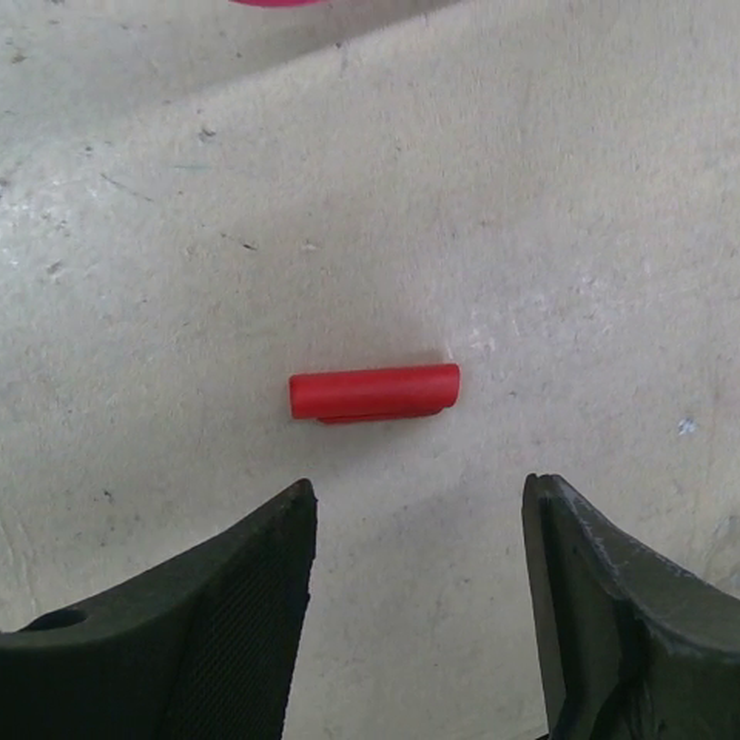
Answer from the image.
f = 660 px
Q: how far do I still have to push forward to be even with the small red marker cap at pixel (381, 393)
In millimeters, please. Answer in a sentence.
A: The forward distance from the fingertips along the gripper's axis to the small red marker cap at pixel (381, 393) is 25 mm.
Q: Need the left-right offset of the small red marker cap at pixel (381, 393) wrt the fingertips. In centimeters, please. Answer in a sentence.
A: The side-to-side move that centers the gripper on the small red marker cap at pixel (381, 393) is 1.3 cm to the left.
